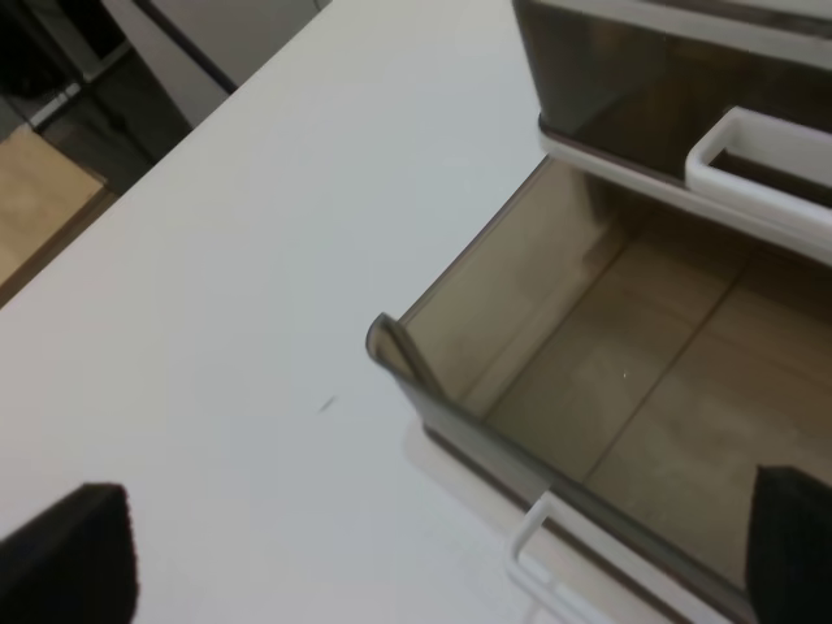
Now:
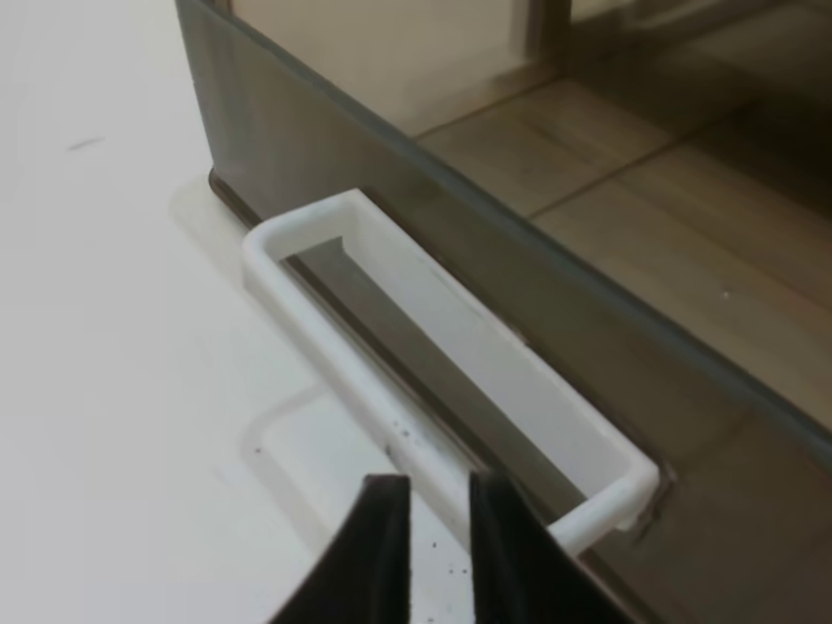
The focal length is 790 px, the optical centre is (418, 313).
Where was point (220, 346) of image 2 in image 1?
[419, 529]
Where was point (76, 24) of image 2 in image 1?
[226, 287]
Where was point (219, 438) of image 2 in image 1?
[442, 594]
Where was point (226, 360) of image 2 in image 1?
[427, 538]
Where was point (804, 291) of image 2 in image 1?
[783, 373]
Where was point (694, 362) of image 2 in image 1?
[683, 567]
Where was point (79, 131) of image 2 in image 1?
[270, 385]
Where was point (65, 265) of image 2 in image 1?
[307, 496]
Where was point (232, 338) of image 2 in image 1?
[424, 521]
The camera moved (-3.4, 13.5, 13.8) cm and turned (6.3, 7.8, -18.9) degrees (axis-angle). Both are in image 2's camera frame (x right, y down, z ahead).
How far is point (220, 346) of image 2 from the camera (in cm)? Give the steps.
In image 1: (419, 529)
Lens distortion: small
Without the rotation = (419, 529) rotated by (-6.3, -7.8, 18.9) degrees = (222, 598)
Disparity in y = 598 - 346 = 252 px
Pixels from centre = 598 - 313 = 285 px
Depth = (focal length * move down - pixels from centre * move ahead) / disparity = (790 * 13.5 - 285 * 13.8) / 252 = (10665 - 3933) / 252 = 6732 / 252 = 26.7 cm
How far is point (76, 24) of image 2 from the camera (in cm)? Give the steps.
In image 1: (226, 287)
Lens distortion: small
Without the rotation = (226, 287) rotated by (-6.3, -7.8, 18.9) degrees = (115, 292)
Disparity in y = 292 - 24 = 268 px
Pixels from centre = 292 - 313 = -21 px
Depth = (focal length * move down - pixels from centre * move ahead) / disparity = (790 * 13.5 - (-21) * 13.8) / 268 = (10665 - (-289.8)) / 268 = 10954.8 / 268 = 40.9 cm
